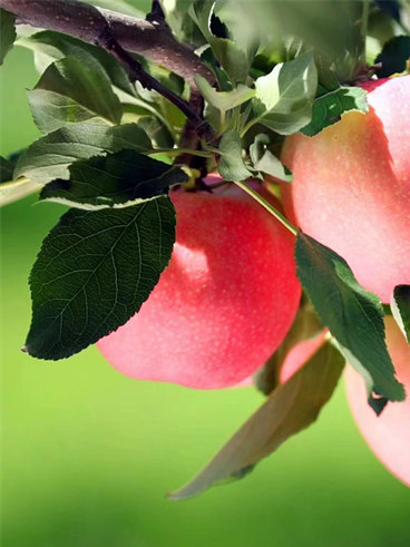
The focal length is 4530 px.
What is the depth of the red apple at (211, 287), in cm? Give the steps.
Edge pixels: (233, 185), (138, 380)
Physical size ≈ 5.8 cm
Size in the image = sqrt((233 - 138)^2 + (380 - 185)^2) = 217 px
Distance = focal length * physical size / size in the image = 4530 * 5.8 / 217 = 121.1 cm
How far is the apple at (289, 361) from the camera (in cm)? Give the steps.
Edge pixels: (239, 387), (322, 330)
Physical size ≈ 2.8 cm
Size in the image = sqrt((322 - 239)^2 + (387 - 330)^2) = 101 px
Distance = focal length * physical size / size in the image = 4530 * 2.8 / 101 = 125.6 cm
